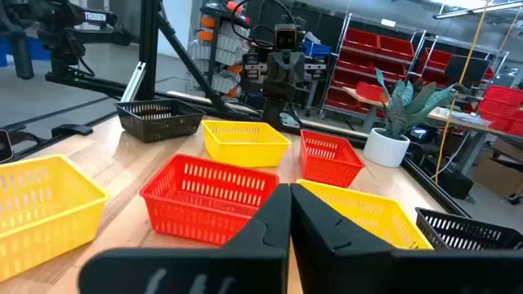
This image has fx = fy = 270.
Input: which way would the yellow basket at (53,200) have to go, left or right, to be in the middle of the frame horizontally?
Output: right
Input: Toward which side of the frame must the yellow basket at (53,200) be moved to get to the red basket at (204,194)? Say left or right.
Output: right
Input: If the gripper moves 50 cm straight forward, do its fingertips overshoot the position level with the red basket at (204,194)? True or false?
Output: True.
